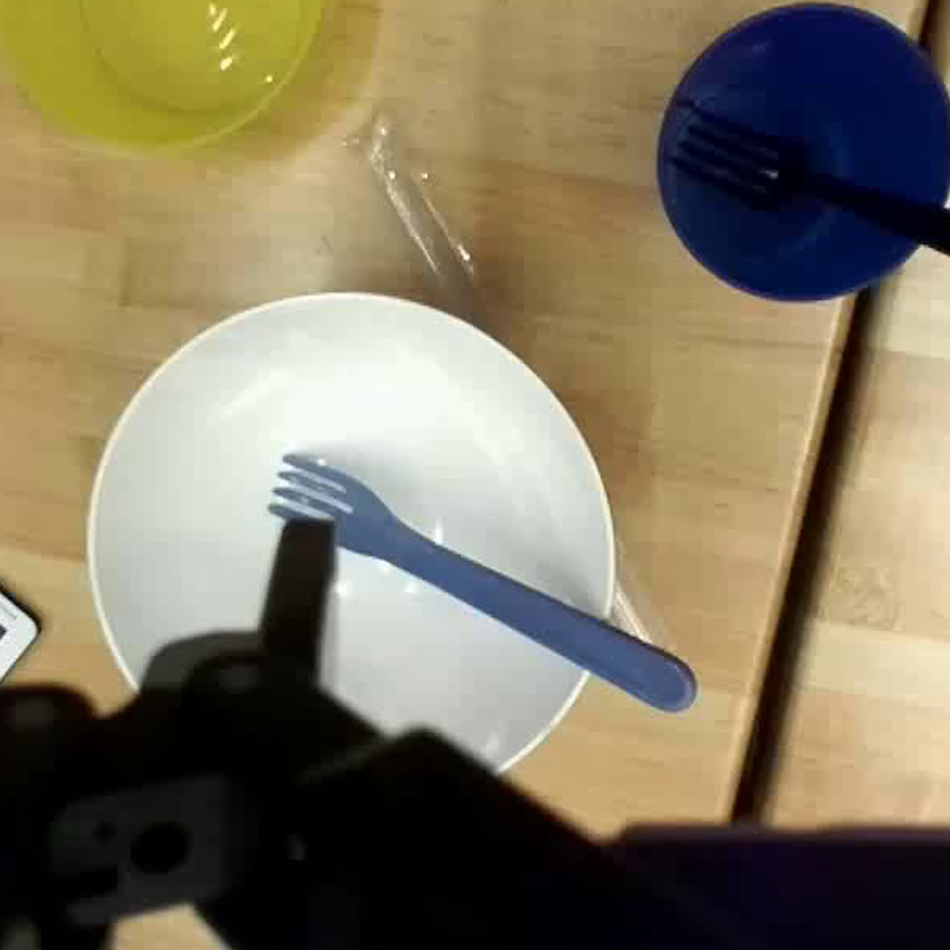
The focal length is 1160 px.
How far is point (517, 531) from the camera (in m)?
0.41
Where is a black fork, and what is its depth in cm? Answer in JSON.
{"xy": [734, 156], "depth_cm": 40.6}
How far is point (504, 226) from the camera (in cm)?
43.3
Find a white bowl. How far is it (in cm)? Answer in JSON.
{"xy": [359, 378], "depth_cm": 42.1}
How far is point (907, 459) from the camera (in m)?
0.43
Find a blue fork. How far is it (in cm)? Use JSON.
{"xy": [316, 494], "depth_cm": 43.6}
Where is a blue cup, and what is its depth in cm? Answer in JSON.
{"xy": [810, 73], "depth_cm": 37.3}
